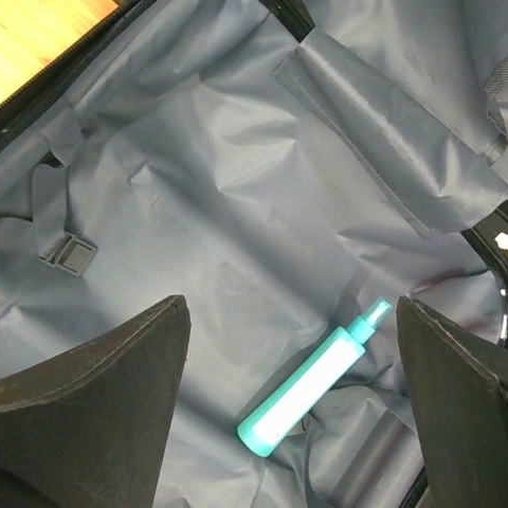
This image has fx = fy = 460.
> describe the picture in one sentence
A teal bottle lies on the wrinkled grey fabric lining of what looks like an open suitcase, with two dark gripper fingers at the lower edges.
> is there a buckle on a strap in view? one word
Yes
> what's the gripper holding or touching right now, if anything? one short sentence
The gripper is open and doesn't appear to be holding anything.
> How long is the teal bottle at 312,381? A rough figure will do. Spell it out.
Eighteen centimetres.
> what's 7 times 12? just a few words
It's 84
